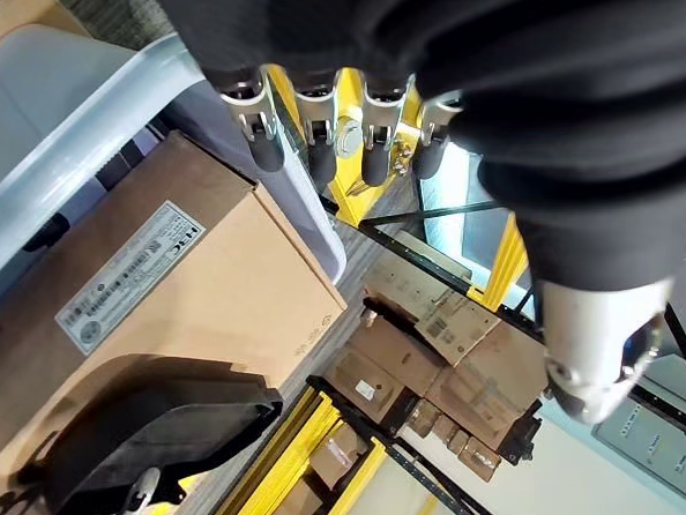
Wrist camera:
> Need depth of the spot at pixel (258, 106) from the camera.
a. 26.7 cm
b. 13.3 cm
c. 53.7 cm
b
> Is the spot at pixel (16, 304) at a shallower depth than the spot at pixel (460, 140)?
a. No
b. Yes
a
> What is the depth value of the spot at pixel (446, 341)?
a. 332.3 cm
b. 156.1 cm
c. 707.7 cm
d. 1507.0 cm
b
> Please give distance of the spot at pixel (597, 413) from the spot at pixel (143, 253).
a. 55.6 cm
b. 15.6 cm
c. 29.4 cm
c
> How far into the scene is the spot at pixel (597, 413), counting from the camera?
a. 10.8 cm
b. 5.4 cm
a
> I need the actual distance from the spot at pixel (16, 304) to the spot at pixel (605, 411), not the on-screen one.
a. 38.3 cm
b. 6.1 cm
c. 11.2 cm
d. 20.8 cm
a
